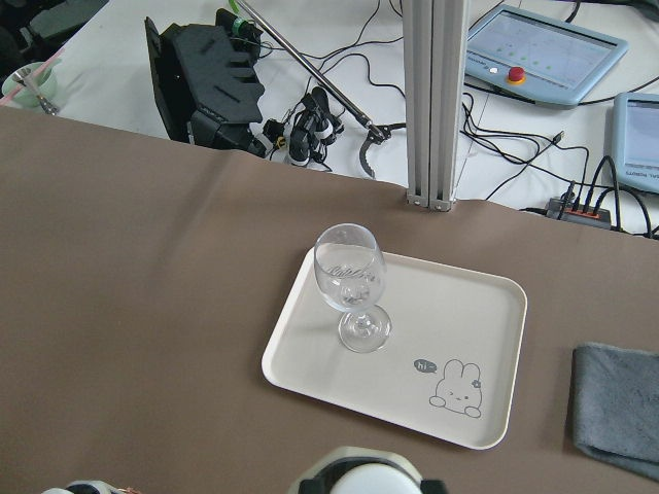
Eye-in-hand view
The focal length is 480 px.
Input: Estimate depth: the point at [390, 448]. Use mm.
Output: about 549 mm
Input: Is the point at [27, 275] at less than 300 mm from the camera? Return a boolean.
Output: false
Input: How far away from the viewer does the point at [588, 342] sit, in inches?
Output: about 22.7 in
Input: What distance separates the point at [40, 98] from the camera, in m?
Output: about 1.156 m
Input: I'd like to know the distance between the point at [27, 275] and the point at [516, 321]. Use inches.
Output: about 29.8 in
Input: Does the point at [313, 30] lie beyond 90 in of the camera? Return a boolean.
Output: false
